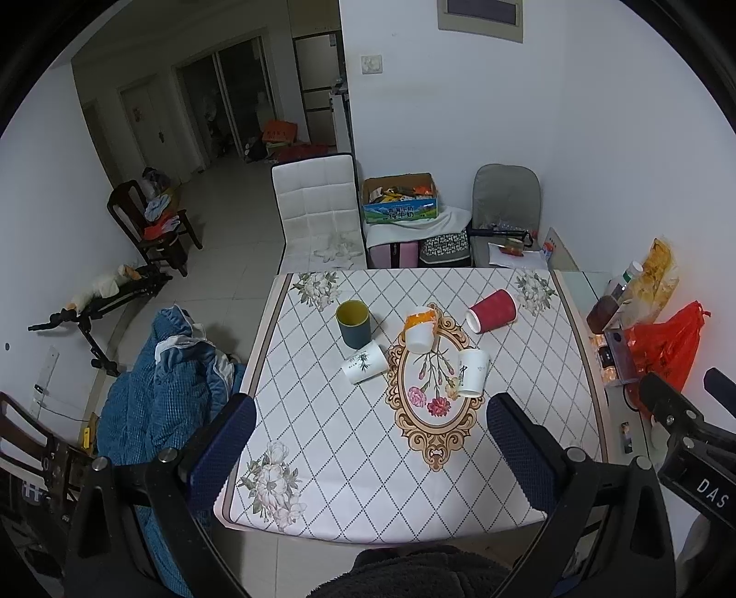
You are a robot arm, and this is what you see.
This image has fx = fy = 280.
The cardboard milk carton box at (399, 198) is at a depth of 1.23 m.
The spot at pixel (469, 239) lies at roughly 1.32 m from the camera.
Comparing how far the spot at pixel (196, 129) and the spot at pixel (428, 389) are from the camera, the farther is the spot at pixel (196, 129).
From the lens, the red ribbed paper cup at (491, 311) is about 0.60 m away.
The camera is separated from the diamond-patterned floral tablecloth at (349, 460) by 0.49 m.
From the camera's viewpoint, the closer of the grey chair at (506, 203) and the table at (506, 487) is the table.
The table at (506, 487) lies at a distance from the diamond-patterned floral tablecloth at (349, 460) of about 0.31 m.
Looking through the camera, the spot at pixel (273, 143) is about 3.17 m away.
